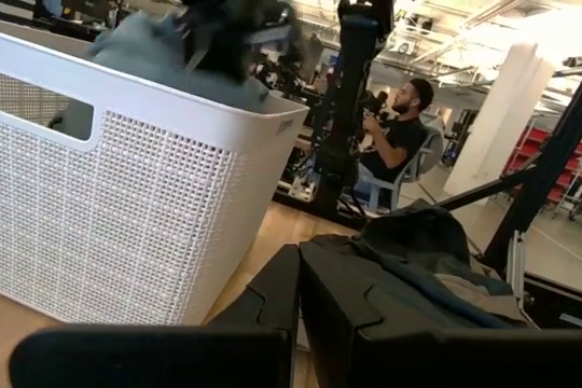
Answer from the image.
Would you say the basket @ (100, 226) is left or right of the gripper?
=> Left, judging by the image.
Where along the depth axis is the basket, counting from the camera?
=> About 0.25 m.
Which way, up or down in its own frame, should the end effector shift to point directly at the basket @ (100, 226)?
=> It's down.
